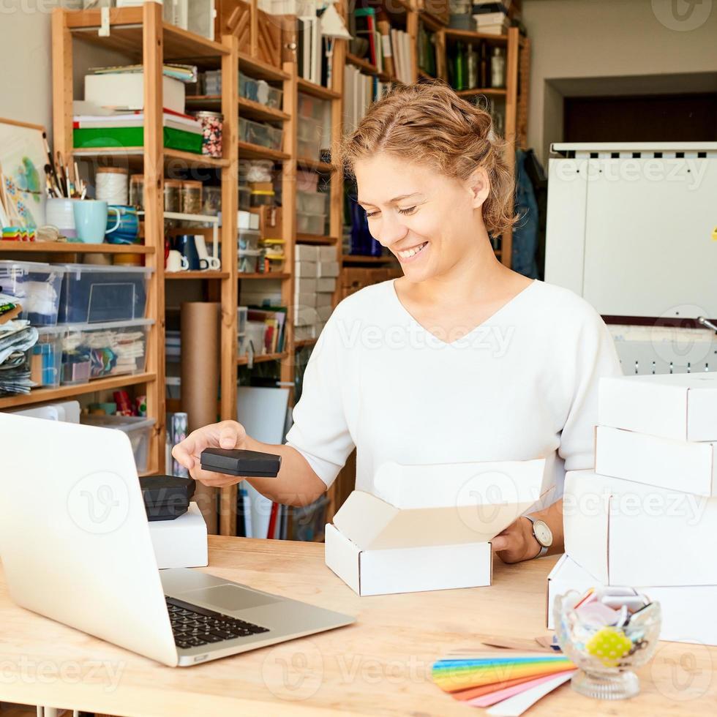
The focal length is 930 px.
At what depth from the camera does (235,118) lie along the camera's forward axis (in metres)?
3.17

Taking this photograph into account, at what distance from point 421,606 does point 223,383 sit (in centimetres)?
217

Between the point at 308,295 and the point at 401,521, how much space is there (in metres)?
2.77

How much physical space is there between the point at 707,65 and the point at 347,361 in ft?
15.7

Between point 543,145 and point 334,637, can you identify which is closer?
point 334,637

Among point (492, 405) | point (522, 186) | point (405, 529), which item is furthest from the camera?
point (522, 186)

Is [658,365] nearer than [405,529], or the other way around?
[405,529]

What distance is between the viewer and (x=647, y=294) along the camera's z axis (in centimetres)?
298

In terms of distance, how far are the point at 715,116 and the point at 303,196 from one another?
12.3ft

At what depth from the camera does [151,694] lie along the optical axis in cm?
96

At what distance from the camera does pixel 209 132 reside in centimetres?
308

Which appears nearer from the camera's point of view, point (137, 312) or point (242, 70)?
point (137, 312)

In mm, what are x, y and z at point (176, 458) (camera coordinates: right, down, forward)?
(-284, 156, 1453)

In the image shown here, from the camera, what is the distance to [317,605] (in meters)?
1.23

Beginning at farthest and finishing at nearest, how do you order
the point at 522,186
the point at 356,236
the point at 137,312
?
the point at 522,186 > the point at 356,236 > the point at 137,312

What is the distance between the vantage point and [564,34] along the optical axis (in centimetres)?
596

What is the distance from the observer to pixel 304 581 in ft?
4.35

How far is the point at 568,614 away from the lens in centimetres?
94

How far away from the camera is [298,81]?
370cm

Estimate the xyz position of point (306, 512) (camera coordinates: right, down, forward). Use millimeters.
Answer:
(-219, 653, 3938)

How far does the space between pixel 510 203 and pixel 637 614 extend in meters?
1.04

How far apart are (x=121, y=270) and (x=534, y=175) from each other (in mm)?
3435

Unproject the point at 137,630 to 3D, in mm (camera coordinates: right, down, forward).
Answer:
(-242, 297, 1017)
